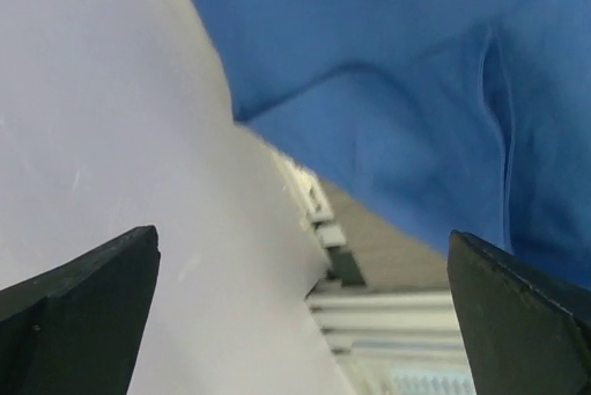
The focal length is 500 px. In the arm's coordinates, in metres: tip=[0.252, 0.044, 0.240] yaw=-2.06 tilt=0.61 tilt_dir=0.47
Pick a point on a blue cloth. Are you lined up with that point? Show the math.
Blue cloth: at (512, 57)
Going straight down, the gripper lands at: (482, 47)
Offset right in the image ≈ 0.020 m
Offset up in the image ≈ -0.003 m
Image right, in the arm's axes = (cos(yaw), sin(yaw)) = (cos(-2.06), sin(-2.06)) = (-0.470, -0.883)
Image up, in the arm's axes = (-sin(yaw), cos(yaw)) = (0.883, -0.470)
Move = offset right * image right + offset up * image up = 0.020 * (-0.470, -0.883) + (-0.003) * (0.883, -0.470) = (-0.012, -0.016) m
Target = tip + move = (0.252, 0.044) + (-0.012, -0.016) = (0.240, 0.028) m
Length of the move = sqrt((-0.012)^2 + (-0.016)^2) = 0.02000 m
Lined up (within 0.02 m)? 0.02000 >= 0.02, so no
